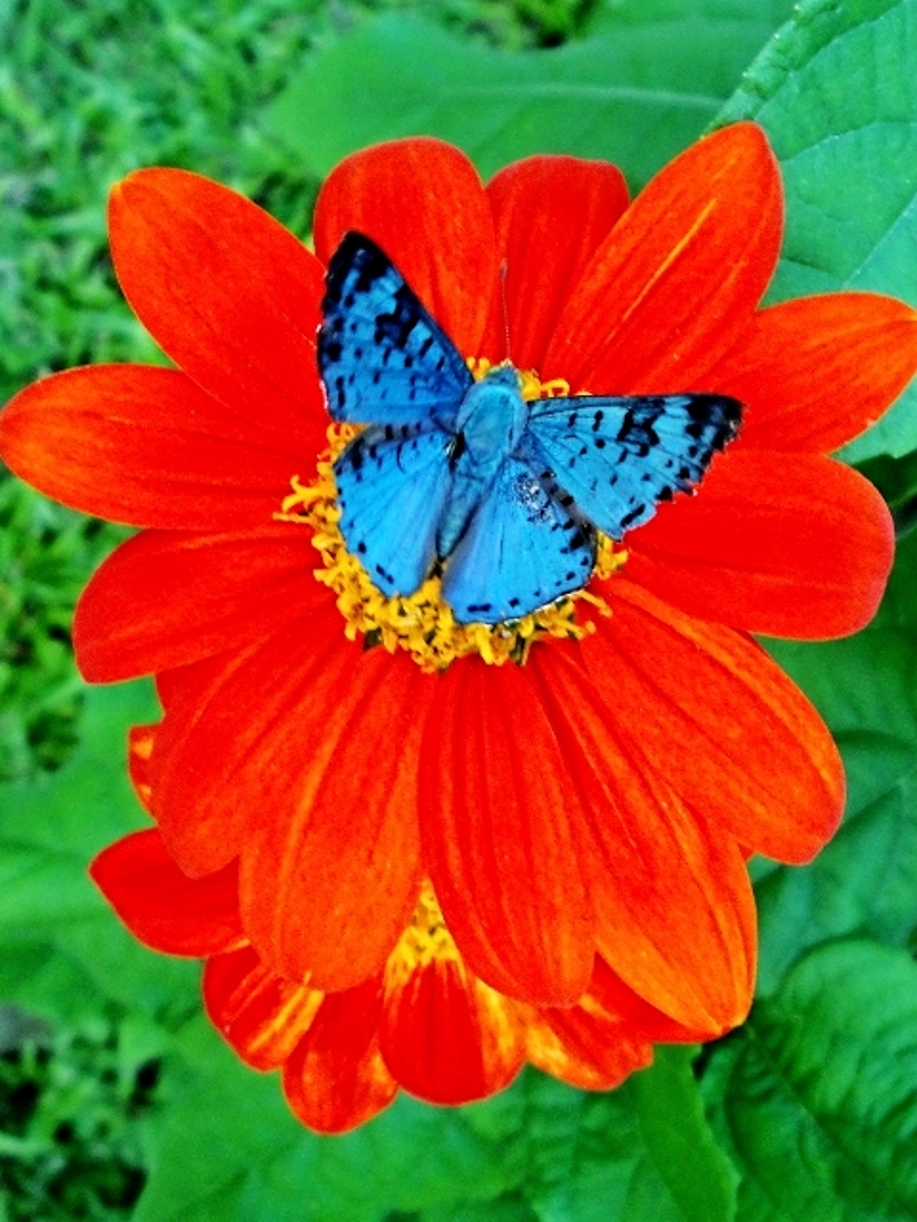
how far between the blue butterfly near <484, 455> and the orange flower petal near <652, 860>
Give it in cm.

3.6cm

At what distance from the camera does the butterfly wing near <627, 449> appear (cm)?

15.5cm

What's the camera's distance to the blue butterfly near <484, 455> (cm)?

16.2cm

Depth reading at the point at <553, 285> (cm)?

18.4cm

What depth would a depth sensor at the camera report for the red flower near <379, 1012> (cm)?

18.7cm

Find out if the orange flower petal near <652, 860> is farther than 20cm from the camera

no

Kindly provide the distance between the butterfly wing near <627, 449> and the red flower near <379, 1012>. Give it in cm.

5.9cm

